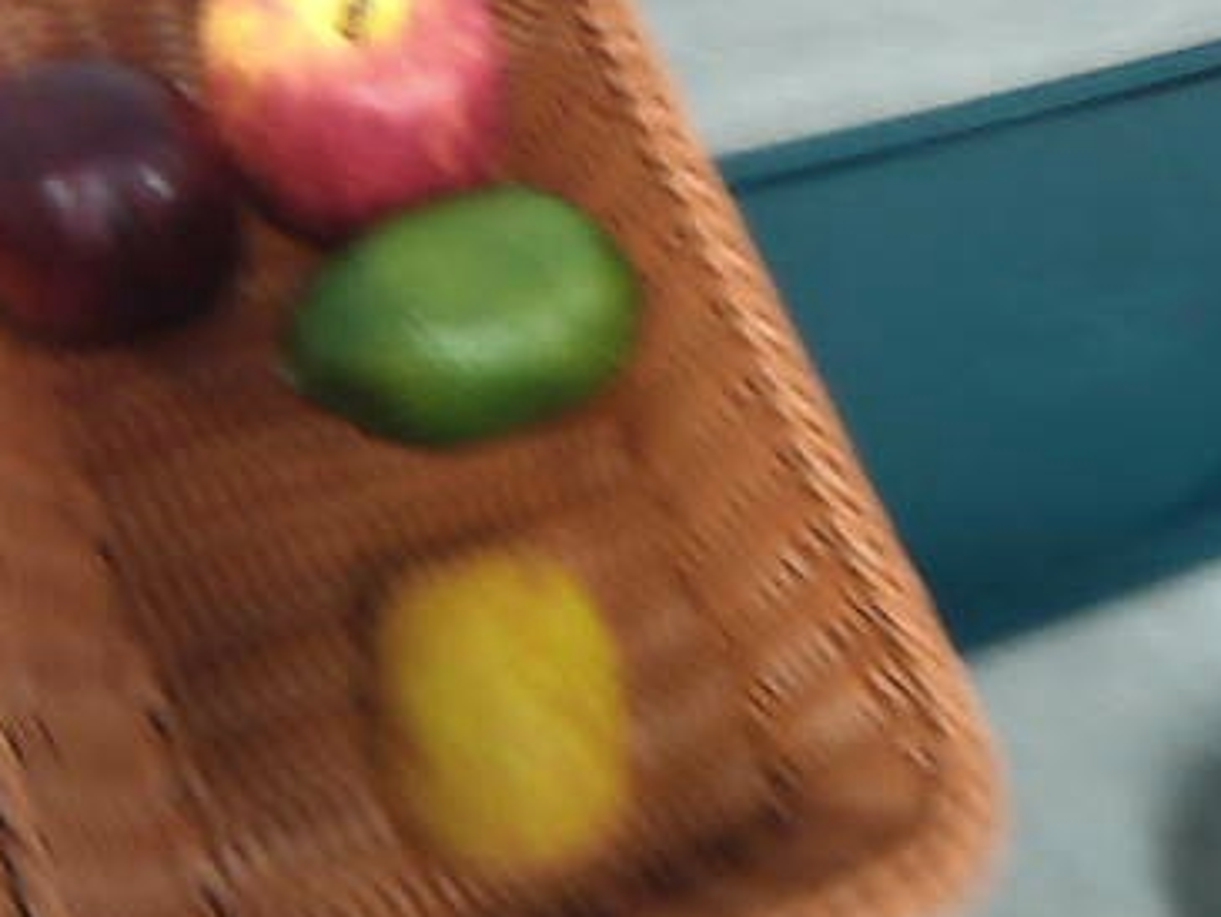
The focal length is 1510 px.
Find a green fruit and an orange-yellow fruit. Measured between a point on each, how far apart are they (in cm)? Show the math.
Green fruit: pixel (470, 309), depth ≈ 34.3 cm
Orange-yellow fruit: pixel (506, 707), depth ≈ 31.4 cm
Gap in the image plane ≈ 8.9 cm
Depth gap = 34.3 − 31.4 = 2.9 cm
Total distance = √(gap in the image plane² + depth gap²) = √(8.9² + 2.9²) = 9.4 cm
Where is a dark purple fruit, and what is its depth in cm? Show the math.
Pixel: (91, 199)
Edges: (77, 60), (117, 338)
Span in pixels = √((117 − 77)² + (338 − 60)²) = 281 px
Real span ≈ 6.0 cm
Depth = focal length × real span ÷ span in pixels = 1510 × 6.0 ÷ 281 = 32.2 cm
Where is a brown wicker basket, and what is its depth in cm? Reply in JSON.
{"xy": [844, 660], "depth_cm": 35.0}
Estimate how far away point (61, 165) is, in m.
0.33
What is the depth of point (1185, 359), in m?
0.46
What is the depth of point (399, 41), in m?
0.34
